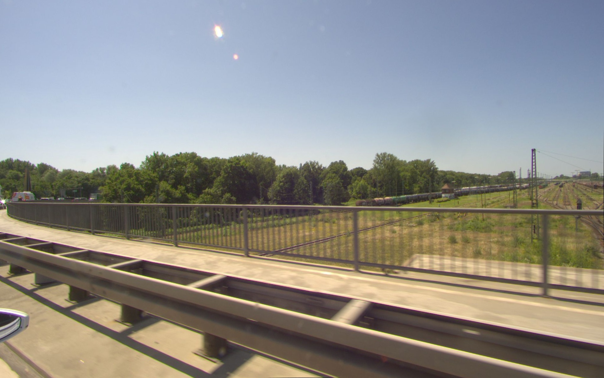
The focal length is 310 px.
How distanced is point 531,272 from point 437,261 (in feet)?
33.8

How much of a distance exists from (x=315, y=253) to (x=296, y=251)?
12.9 ft

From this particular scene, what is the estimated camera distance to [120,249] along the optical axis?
286 inches

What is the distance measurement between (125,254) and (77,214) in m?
5.98

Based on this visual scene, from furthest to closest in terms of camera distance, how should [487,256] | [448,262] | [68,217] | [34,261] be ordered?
1. [487,256]
2. [448,262]
3. [68,217]
4. [34,261]

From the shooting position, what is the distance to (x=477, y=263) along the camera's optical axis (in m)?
37.4

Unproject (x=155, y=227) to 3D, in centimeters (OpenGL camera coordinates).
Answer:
(-373, -80, -783)

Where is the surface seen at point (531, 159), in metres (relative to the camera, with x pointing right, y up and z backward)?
(34.15, 5.09, -45.96)

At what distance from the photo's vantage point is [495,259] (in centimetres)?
3886

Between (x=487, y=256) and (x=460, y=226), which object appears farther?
(x=460, y=226)

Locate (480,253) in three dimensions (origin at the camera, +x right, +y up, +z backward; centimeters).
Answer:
(2414, -767, -4193)

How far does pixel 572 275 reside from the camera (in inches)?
1154

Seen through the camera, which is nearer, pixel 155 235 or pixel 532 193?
pixel 155 235

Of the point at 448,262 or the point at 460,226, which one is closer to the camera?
the point at 448,262

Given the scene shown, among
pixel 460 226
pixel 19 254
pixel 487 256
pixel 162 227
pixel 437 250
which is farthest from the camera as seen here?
pixel 460 226

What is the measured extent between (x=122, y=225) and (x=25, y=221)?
1154 centimetres

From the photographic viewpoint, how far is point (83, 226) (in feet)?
35.2

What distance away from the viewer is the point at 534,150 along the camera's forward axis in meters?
45.8

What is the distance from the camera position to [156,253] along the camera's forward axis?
673 cm

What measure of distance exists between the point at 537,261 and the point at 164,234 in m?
41.6

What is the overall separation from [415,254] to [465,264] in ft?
21.3

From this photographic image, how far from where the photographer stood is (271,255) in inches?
1787

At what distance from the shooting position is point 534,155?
150 feet
